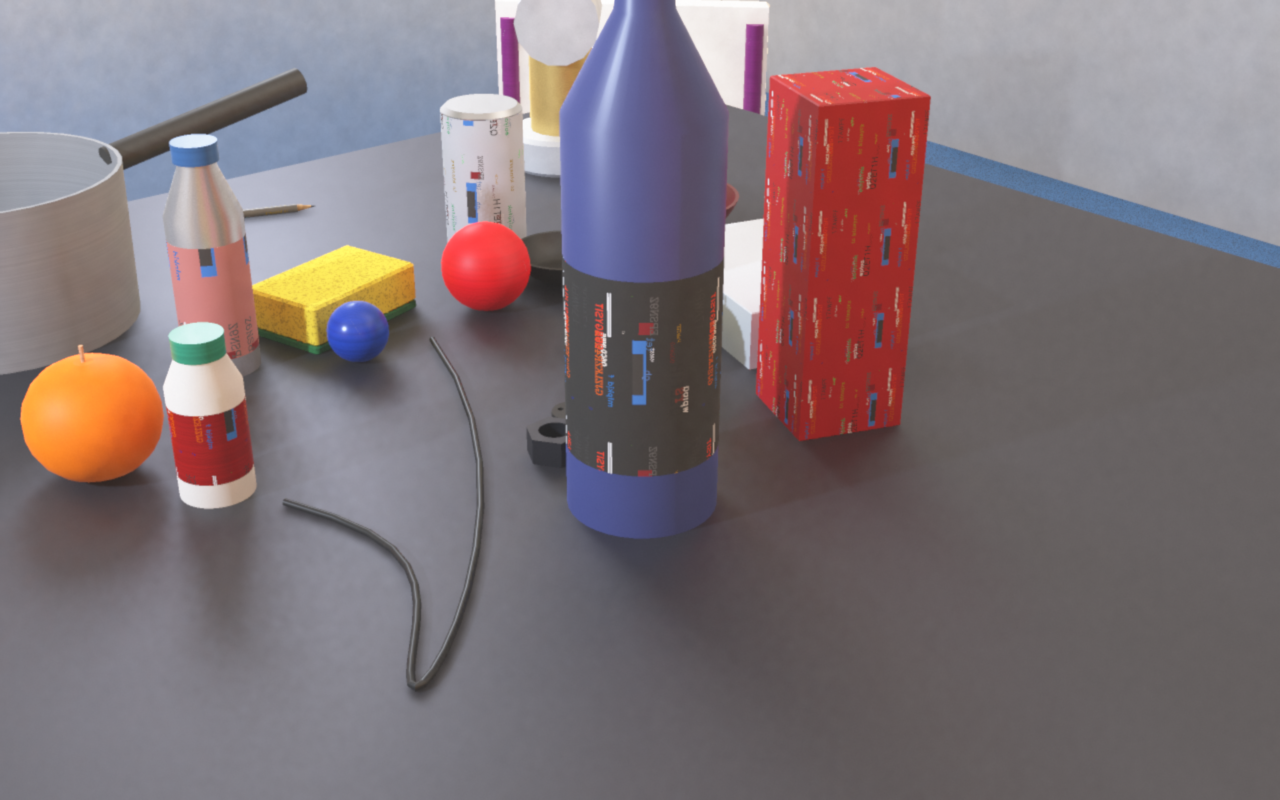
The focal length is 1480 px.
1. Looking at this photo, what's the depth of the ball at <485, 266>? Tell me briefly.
Looks like 107.9 cm.
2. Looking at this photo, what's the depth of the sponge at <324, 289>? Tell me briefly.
Looks like 106.3 cm.
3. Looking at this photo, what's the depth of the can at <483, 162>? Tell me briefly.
Looks like 117.8 cm.
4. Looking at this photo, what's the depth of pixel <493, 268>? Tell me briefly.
Looks like 108.0 cm.
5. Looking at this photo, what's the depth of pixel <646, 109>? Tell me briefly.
Looks like 72.9 cm.
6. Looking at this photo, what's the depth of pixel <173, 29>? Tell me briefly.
Looks like 371.4 cm.
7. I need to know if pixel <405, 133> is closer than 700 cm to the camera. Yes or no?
yes
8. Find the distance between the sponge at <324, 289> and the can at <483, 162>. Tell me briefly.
~18.8 cm
